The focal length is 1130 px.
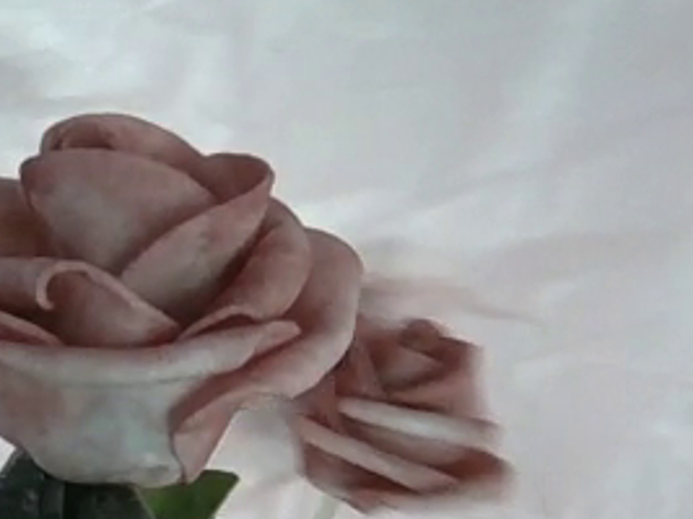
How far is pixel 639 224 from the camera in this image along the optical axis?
285mm

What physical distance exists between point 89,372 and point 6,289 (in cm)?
1.2

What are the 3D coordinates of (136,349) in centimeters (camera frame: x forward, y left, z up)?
(10.6, 2.0, -0.9)

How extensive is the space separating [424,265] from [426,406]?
0.131 feet

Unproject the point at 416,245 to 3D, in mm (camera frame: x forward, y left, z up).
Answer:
(258, -14, 3)

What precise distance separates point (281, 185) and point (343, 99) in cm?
2.1

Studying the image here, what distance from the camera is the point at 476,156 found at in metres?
0.254

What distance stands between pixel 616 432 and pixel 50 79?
18.5cm

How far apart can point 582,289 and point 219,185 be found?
0.568 ft

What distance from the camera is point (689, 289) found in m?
0.302

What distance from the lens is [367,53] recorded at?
0.755ft

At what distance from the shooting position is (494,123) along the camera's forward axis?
25.3 cm

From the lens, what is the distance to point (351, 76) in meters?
0.231

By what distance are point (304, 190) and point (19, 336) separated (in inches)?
5.39

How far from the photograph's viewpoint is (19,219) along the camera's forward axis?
122 mm

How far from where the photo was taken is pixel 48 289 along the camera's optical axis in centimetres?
10.6

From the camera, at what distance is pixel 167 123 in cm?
21.6

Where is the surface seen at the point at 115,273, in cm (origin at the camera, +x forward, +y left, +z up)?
(11.7, 2.4, -0.1)
